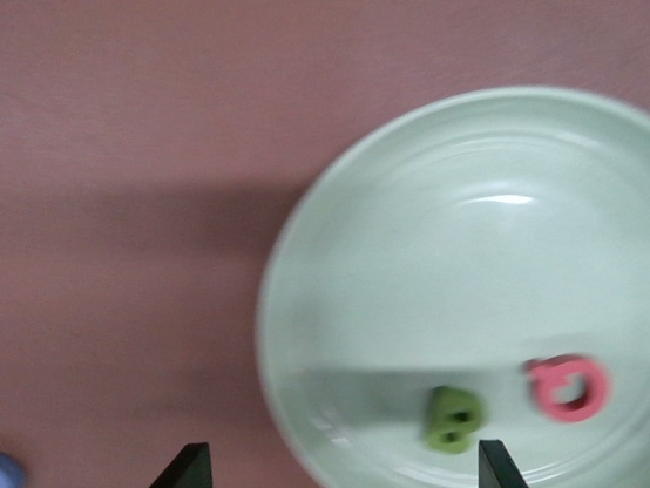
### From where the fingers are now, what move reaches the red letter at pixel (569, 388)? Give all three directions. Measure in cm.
10.0 cm to the right, 0.7 cm up and 4.3 cm forward

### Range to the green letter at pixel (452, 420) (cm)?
20.9 cm

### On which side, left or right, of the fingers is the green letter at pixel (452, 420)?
Right

